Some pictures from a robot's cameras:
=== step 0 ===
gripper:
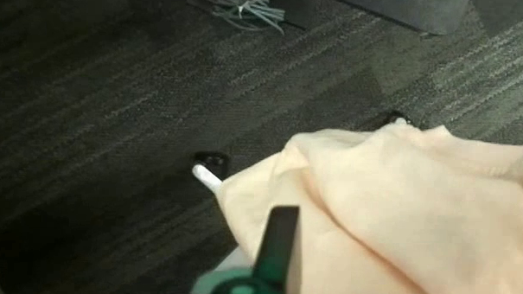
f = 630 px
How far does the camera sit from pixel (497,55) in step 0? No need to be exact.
~4 feet
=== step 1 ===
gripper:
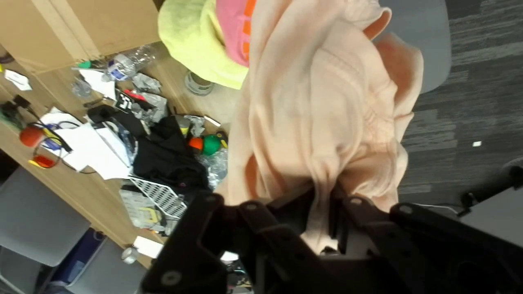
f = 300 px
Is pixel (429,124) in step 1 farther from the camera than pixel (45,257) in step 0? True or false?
true
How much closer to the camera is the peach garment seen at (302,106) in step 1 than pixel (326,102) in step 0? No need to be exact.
4 feet
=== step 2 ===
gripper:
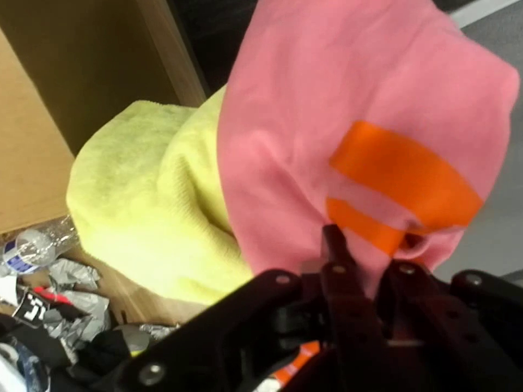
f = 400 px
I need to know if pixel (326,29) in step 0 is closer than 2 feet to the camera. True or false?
false
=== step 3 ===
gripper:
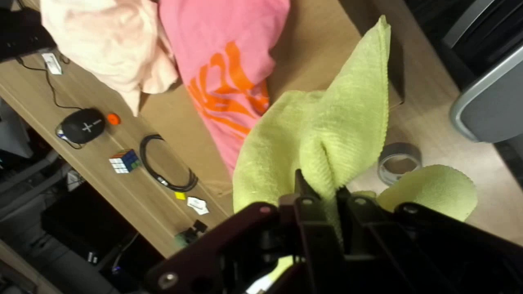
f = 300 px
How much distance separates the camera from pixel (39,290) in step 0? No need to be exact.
~4 feet
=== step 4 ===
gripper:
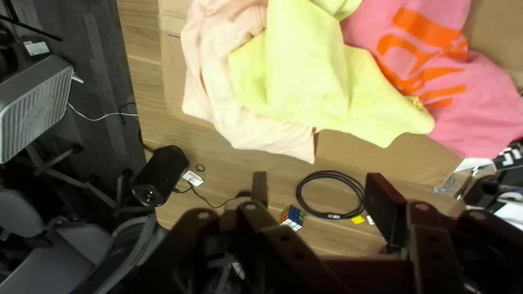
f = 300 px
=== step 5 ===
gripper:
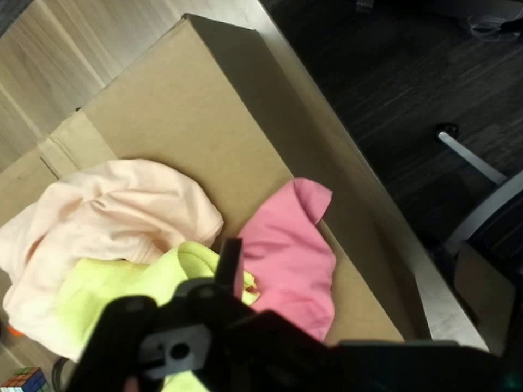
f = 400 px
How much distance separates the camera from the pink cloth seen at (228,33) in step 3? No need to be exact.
~1 foot
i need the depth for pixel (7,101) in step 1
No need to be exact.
~4 feet
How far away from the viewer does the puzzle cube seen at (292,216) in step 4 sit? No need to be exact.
~3 feet
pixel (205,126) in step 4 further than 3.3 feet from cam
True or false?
false
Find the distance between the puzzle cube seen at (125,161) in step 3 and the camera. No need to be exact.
~3 feet
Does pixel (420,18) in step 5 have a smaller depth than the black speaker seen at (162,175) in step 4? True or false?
false
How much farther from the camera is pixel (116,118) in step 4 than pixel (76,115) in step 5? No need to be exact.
5 feet
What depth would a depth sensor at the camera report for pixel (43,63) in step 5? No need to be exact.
~2 feet
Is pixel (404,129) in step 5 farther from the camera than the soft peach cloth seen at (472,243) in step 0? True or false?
true
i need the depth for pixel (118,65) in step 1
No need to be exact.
~3 feet
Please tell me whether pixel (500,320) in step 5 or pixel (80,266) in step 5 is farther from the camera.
pixel (80,266) in step 5
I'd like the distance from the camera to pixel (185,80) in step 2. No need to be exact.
~2 feet
